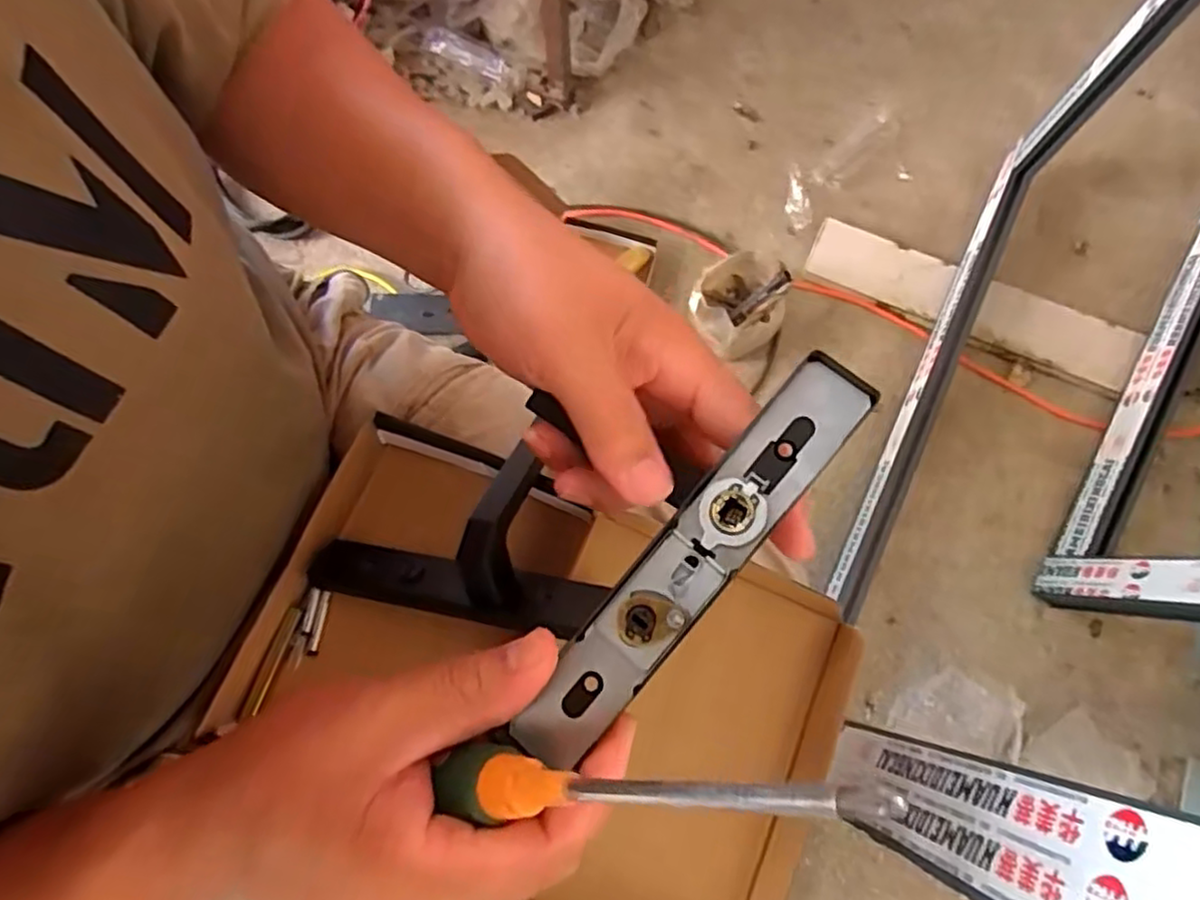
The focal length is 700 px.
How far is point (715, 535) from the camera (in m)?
0.25
